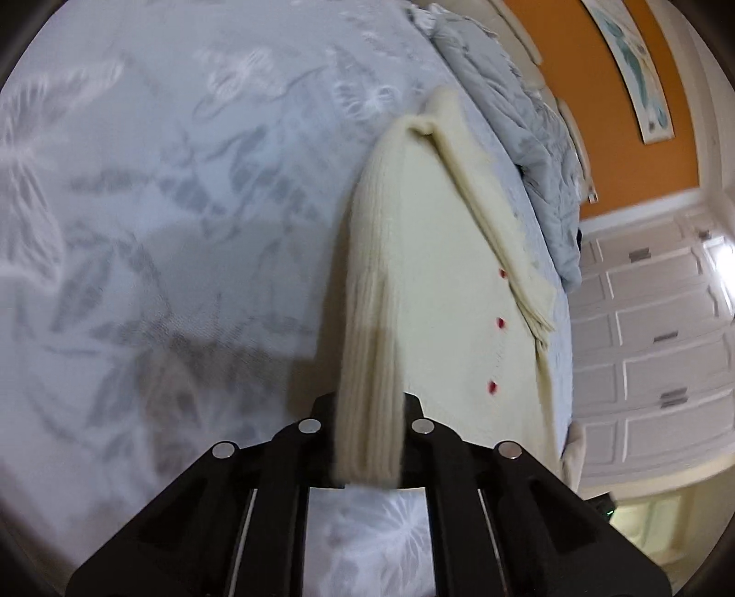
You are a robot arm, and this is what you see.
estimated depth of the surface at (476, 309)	25.9 cm
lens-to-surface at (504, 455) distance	6.4 cm
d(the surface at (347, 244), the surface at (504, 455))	13.9 cm
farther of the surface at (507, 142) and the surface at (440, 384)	the surface at (507, 142)
